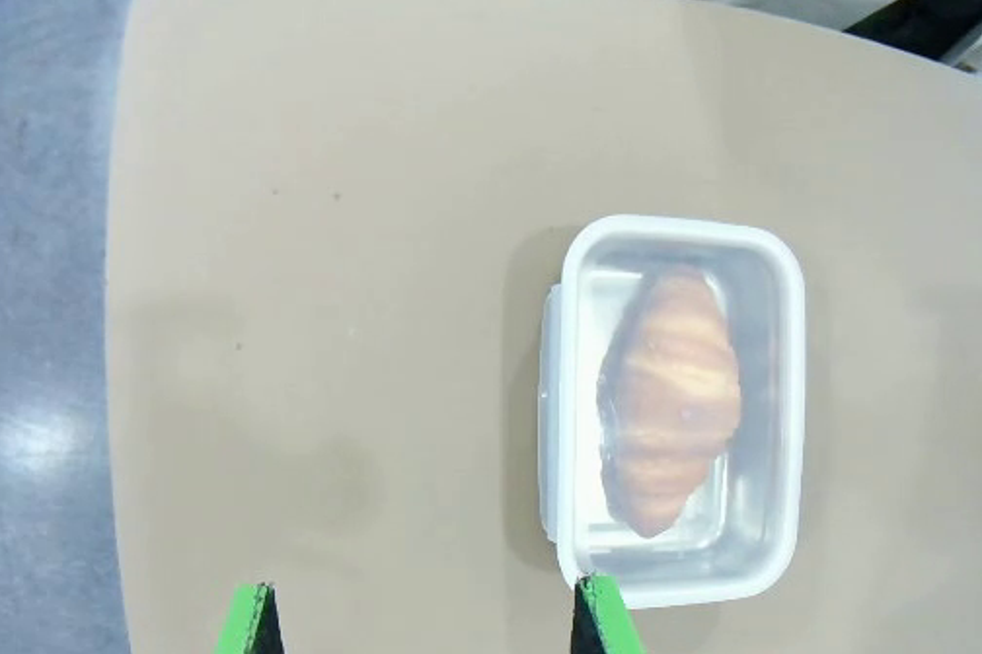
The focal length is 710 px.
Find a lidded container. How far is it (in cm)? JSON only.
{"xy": [679, 409], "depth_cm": 38.2}
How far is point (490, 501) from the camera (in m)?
0.384
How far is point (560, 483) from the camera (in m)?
0.354
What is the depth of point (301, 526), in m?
0.371
